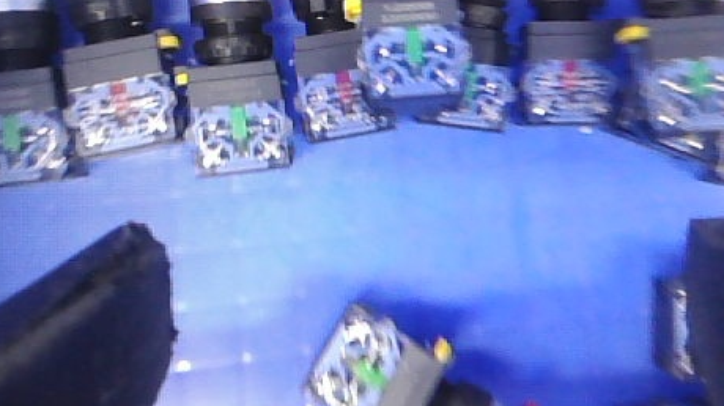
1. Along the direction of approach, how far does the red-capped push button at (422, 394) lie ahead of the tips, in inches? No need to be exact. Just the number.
4
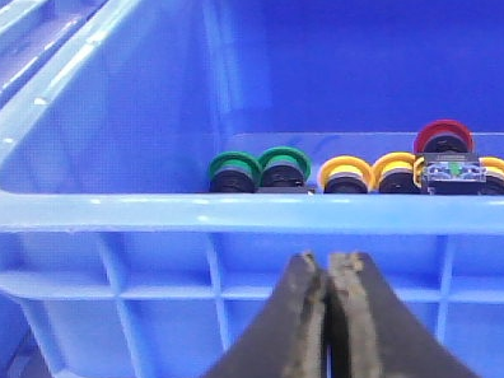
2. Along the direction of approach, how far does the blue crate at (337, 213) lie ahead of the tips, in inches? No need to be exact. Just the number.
2
